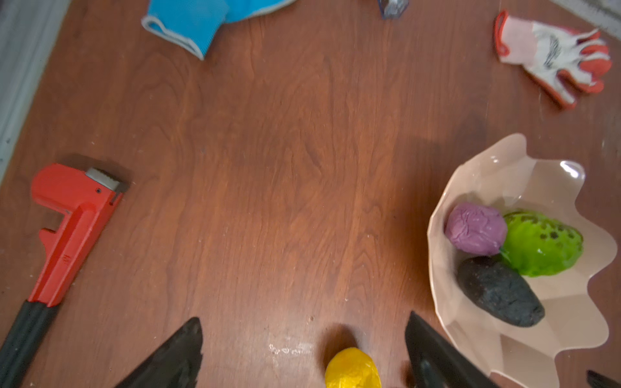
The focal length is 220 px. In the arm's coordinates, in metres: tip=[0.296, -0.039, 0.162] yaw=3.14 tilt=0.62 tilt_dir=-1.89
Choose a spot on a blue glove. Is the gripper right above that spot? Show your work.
Blue glove: pixel (186, 22)
Where the gripper would land: (277, 263)
Offset right in the picture ≈ -0.097 m
Offset up in the picture ≈ 0.237 m
Picture right, in the arm's axes = (cos(yaw), sin(yaw)) = (cos(3.14), sin(3.14)) = (-1.000, 0.002)
Picture up, in the arm's axes = (-sin(yaw), cos(yaw)) = (-0.002, -1.000)
Move = offset right * picture right + offset up * picture up = -0.097 * (-1.000, 0.002) + 0.237 * (-0.002, -1.000) = (0.097, -0.237) m
New position = tip + move = (0.296, -0.039) + (0.097, -0.237) = (0.393, -0.276) m
Distance to move = sqrt(0.097^2 + (-0.237)^2) = 0.256 m
Lined up (within 0.02 m)? 0.256 >= 0.02, so no
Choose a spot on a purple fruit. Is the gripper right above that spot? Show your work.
Purple fruit: pixel (475, 231)
Where the gripper would land: (277, 263)
Offset right in the picture ≈ 0.214 m
Offset up in the picture ≈ 0.032 m
Picture right, in the arm's axes = (cos(yaw), sin(yaw)) = (cos(3.14), sin(3.14)) = (-1.000, 0.002)
Picture up, in the arm's axes = (-sin(yaw), cos(yaw)) = (-0.002, -1.000)
Move = offset right * picture right + offset up * picture up = 0.214 * (-1.000, 0.002) + 0.032 * (-0.002, -1.000) = (-0.214, -0.032) m
New position = tip + move = (0.296, -0.039) + (-0.214, -0.032) = (0.082, -0.071) m
Distance to move = sqrt((-0.214)^2 + (-0.032)^2) = 0.216 m
Lined up (within 0.02 m)? 0.216 >= 0.02, so no
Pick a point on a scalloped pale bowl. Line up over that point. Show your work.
Scalloped pale bowl: pixel (505, 179)
Where the gripper would land: (277, 263)
Offset right in the picture ≈ 0.302 m
Offset up in the picture ≈ 0.094 m
Picture right, in the arm's axes = (cos(yaw), sin(yaw)) = (cos(3.14), sin(3.14)) = (-1.000, 0.002)
Picture up, in the arm's axes = (-sin(yaw), cos(yaw)) = (-0.002, -1.000)
Move = offset right * picture right + offset up * picture up = 0.302 * (-1.000, 0.002) + 0.094 * (-0.002, -1.000) = (-0.302, -0.093) m
New position = tip + move = (0.296, -0.039) + (-0.302, -0.093) = (-0.006, -0.132) m
Distance to move = sqrt((-0.302)^2 + (-0.093)^2) = 0.316 m
Already lined up (within 0.02 m)? 0.316 >= 0.02, so no
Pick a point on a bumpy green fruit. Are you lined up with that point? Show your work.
Bumpy green fruit: pixel (542, 248)
Where the gripper would land: (277, 263)
Offset right in the picture ≈ 0.276 m
Offset up in the picture ≈ 0.014 m
Picture right, in the arm's axes = (cos(yaw), sin(yaw)) = (cos(3.14), sin(3.14)) = (-1.000, 0.002)
Picture up, in the arm's axes = (-sin(yaw), cos(yaw)) = (-0.002, -1.000)
Move = offset right * picture right + offset up * picture up = 0.276 * (-1.000, 0.002) + 0.014 * (-0.002, -1.000) = (-0.276, -0.013) m
New position = tip + move = (0.296, -0.039) + (-0.276, -0.013) = (0.020, -0.052) m
Distance to move = sqrt((-0.276)^2 + (-0.013)^2) = 0.276 m
Lined up (within 0.02 m)? 0.276 >= 0.02, so no
